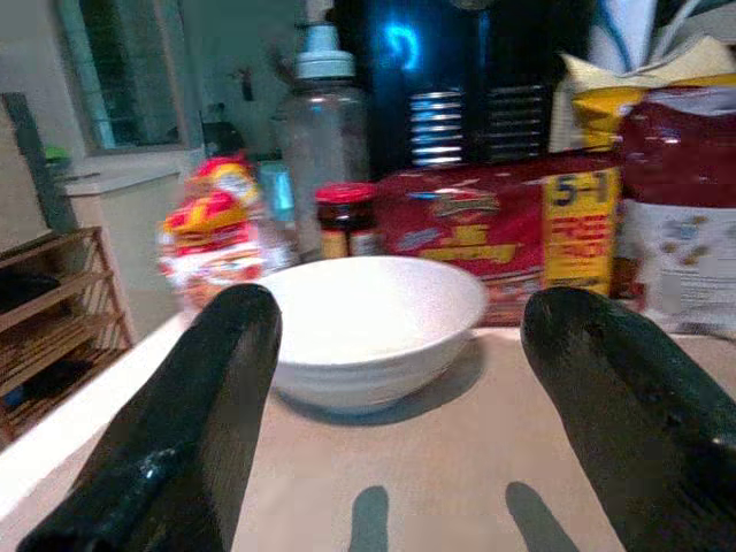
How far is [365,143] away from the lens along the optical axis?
44.7 cm

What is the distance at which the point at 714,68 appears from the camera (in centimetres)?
39.1

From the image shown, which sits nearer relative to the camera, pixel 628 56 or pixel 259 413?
pixel 259 413

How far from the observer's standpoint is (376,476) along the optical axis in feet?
0.73

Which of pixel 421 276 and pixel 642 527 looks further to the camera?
pixel 421 276

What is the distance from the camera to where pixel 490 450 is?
0.23 meters

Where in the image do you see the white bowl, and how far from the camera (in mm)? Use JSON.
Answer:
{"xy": [375, 329], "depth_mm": 315}

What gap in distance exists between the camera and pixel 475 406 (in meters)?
0.27

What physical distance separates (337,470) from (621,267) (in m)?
0.23

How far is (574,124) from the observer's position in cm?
43.6

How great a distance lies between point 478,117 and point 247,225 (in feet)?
0.88

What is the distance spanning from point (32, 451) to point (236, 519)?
26.1 cm

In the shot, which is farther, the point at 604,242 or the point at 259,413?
the point at 604,242

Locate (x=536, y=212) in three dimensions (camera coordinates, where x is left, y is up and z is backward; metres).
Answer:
(-0.111, 0.039, -0.306)

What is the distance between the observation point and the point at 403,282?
314 millimetres

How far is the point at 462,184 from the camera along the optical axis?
31.8 centimetres

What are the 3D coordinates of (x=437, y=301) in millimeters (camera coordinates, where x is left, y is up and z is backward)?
(-45, -20, -298)

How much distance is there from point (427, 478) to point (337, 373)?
6.5 centimetres
